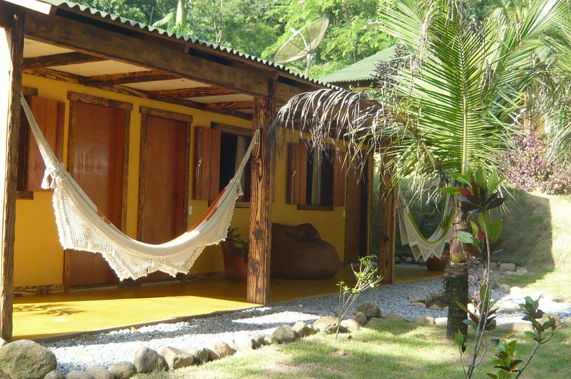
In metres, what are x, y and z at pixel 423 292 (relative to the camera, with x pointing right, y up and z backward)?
(1.66, -1.23, -6.80)

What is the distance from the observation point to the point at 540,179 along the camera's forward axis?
10703mm

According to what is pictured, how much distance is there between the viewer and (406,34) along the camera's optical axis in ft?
14.1

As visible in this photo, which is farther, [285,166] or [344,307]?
[285,166]

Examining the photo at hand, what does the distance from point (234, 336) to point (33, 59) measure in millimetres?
2808

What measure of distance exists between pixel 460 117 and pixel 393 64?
18.3ft

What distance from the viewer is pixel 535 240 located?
9688mm

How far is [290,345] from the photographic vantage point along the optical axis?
3.89 m

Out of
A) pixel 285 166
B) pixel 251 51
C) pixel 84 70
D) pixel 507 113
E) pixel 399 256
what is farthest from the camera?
pixel 251 51

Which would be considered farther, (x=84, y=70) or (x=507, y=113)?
(x=84, y=70)

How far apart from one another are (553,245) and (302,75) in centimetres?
617

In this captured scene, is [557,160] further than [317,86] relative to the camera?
Yes

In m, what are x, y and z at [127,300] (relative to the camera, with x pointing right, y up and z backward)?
(-1.43, -1.01, -5.15)

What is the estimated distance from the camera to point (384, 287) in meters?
7.02

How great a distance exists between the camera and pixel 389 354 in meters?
3.76

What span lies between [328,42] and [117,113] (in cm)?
1253

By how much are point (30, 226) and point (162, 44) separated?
2.15 m

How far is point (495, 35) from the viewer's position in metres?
4.12

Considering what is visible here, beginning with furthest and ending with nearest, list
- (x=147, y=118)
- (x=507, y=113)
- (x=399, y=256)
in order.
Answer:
1. (x=399, y=256)
2. (x=147, y=118)
3. (x=507, y=113)

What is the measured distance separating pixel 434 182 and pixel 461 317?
3.63 feet

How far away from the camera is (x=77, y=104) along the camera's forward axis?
5.46m

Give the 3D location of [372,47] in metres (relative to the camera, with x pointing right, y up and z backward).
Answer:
(2.59, 4.23, -16.89)

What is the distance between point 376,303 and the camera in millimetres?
5902
